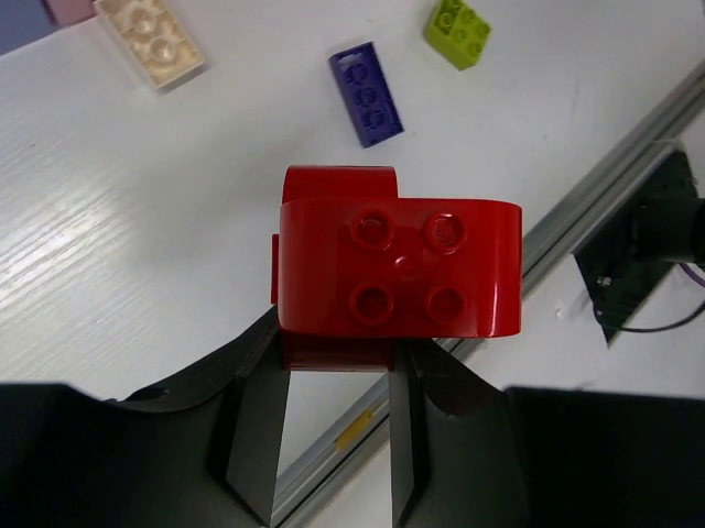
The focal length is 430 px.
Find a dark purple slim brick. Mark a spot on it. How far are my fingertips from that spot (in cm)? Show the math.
Where the fingertips would meet: at (334, 316), depth ~ 14.9 cm
Dark purple slim brick: at (368, 94), depth ~ 29.9 cm
Ahead = object depth - fingertip depth = 29.9 - 14.9 = 15.0 cm
Right of the fingertips ~ 1.7 cm
Down from the fingertips ~ -13.7 cm
Total distance = sqrt(ahead**2 + right**2 + down**2) = sqrt(15.0**2 + 1.7**2 + (-13.7)**2) = 20.4 cm
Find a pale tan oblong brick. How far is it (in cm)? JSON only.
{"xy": [149, 40], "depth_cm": 22.7}
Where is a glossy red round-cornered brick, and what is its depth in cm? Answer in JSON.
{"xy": [398, 271], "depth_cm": 9.6}
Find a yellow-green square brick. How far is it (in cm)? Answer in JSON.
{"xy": [457, 30], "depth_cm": 30.8}
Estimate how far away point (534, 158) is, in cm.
38.5
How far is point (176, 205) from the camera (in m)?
0.26
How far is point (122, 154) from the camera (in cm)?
24.3
